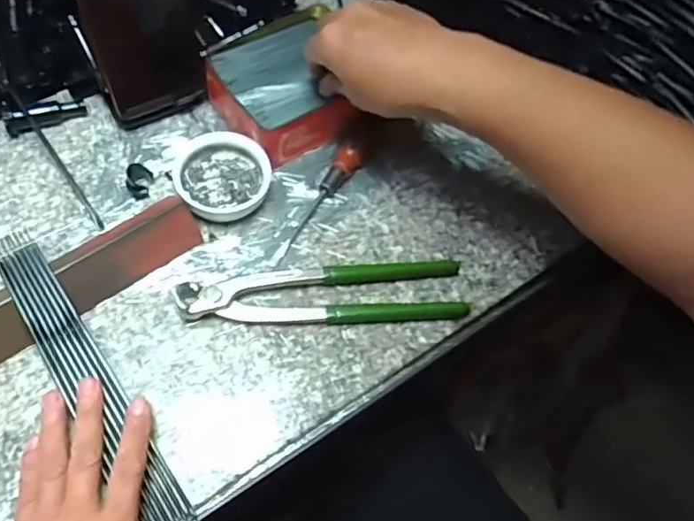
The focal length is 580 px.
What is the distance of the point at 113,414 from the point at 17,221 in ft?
0.583

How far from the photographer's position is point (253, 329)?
39.8cm

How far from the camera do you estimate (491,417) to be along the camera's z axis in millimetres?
1009

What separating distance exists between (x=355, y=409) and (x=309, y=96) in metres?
0.244

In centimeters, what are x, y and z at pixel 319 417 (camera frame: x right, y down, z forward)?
(-2.1, 10.2, 38.0)

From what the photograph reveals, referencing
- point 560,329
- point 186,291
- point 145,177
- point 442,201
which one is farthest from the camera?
point 560,329

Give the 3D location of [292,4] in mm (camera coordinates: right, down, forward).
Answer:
(-57, -248, 556)

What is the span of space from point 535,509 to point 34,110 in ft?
3.687

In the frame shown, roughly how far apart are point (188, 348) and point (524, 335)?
710 millimetres

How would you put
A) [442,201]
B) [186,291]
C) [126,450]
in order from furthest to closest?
[442,201]
[186,291]
[126,450]

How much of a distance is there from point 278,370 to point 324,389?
0.106 feet

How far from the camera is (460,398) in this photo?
0.987 meters

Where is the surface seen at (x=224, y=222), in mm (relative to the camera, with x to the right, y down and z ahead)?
(-96, -29, 435)

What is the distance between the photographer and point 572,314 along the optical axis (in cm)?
96.0

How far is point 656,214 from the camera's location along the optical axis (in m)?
0.341

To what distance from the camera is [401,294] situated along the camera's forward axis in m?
0.431

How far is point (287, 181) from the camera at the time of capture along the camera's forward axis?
0.463m

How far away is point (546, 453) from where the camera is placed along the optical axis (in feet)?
3.842

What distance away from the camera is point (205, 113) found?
0.485 metres

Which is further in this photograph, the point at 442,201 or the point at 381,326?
the point at 442,201

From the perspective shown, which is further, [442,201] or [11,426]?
[442,201]

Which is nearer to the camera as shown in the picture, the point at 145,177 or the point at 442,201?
the point at 145,177

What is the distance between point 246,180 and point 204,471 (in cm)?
21.6
